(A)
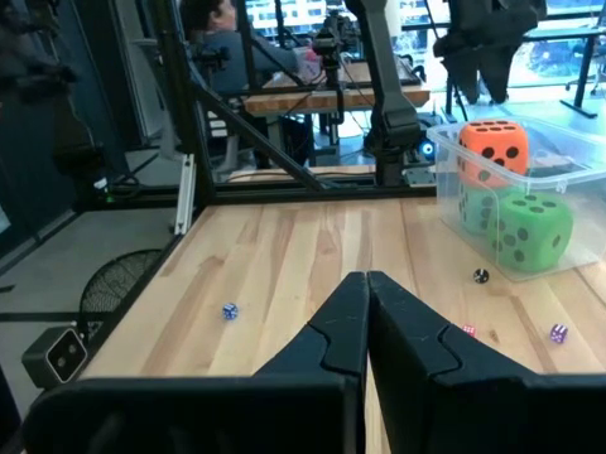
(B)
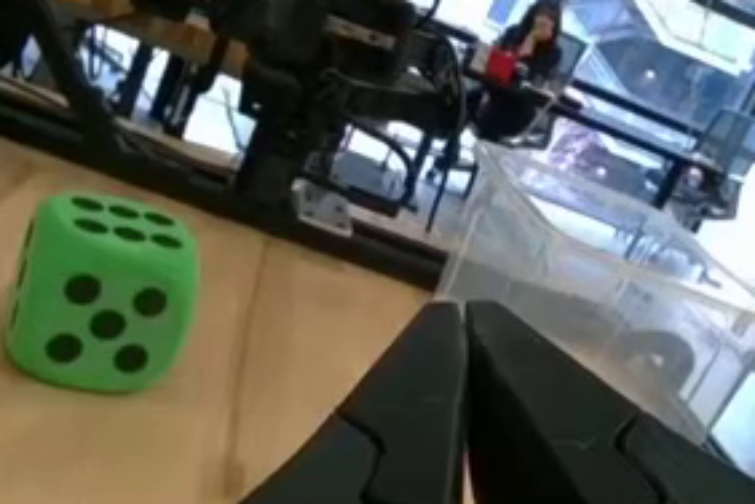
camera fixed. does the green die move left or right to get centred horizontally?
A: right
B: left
A
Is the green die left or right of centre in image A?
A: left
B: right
B
